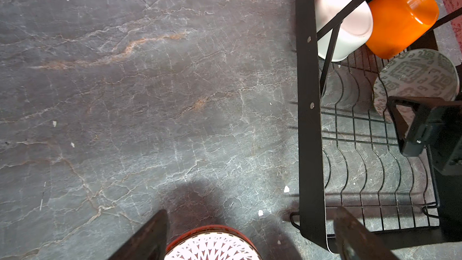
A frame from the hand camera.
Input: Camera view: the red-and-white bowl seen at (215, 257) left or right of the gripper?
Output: Left, I think.
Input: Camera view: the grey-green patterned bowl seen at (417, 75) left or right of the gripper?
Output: Right, I think.
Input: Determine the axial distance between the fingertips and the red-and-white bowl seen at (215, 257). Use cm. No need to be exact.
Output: About 5 cm along the axis.
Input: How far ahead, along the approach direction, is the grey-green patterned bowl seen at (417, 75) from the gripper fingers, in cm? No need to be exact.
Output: 25 cm from the fingertips.
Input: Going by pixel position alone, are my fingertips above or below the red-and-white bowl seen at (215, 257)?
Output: The fingertips appear above the red-and-white bowl seen at (215, 257) in the shot.
